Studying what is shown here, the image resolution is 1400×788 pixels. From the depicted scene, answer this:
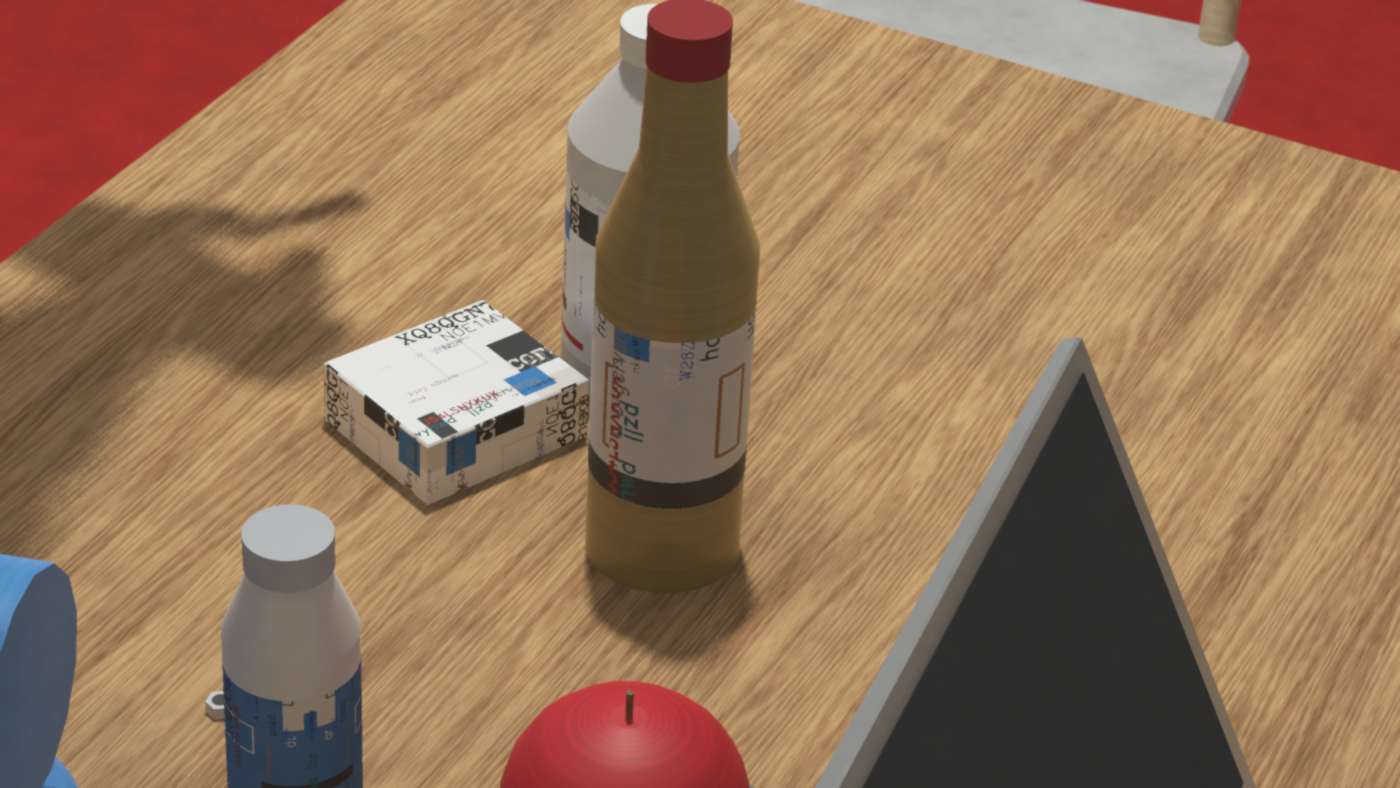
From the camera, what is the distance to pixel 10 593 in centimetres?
102.7

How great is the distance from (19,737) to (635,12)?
41.2cm

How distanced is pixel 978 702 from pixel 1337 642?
31.3cm

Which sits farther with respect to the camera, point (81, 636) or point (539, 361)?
point (539, 361)

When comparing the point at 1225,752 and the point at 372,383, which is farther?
the point at 372,383

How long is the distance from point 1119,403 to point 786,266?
0.166 meters

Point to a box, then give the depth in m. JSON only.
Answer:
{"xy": [455, 401], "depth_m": 1.310}

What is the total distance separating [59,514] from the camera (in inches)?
50.62

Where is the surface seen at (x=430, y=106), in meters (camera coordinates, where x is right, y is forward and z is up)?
(-0.126, 1.555, 0.135)

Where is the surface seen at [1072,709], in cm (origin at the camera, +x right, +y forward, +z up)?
(11.7, 104.6, -9.9)

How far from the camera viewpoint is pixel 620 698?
1.094 metres

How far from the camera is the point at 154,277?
1425 millimetres

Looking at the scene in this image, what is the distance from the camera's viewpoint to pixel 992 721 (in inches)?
39.20

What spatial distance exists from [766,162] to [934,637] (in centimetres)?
58.5

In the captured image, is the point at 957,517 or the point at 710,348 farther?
the point at 957,517

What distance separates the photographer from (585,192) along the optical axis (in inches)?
51.82

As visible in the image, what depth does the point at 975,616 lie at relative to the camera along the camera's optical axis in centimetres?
99.6

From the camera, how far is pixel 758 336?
1.410 m
